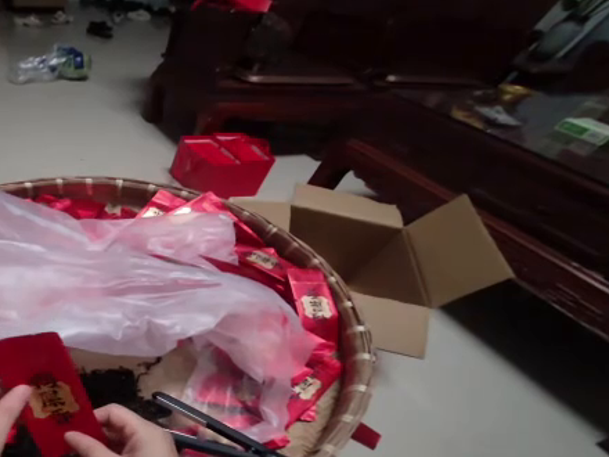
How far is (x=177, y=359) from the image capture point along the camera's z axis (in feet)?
1.652

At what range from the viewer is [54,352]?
247 millimetres

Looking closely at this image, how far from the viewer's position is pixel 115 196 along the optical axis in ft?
2.393

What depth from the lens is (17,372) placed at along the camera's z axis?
0.791 feet

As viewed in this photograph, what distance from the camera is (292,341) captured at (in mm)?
484

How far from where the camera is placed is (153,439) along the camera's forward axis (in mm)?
274

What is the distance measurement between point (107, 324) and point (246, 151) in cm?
157.0

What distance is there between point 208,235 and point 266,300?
6.11 inches

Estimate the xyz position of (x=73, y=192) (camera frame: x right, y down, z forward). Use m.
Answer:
(-0.368, -0.102, 0.702)

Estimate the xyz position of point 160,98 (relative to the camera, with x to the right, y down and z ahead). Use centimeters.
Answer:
(-64.8, -82.2, 218.2)

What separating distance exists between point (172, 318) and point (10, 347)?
180mm

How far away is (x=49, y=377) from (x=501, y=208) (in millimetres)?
1431

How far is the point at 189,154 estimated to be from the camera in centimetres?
168.7

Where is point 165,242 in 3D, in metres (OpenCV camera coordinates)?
(-0.160, 0.014, 0.547)

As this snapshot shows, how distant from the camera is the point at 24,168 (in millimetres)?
1652

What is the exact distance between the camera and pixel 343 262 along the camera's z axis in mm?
1319
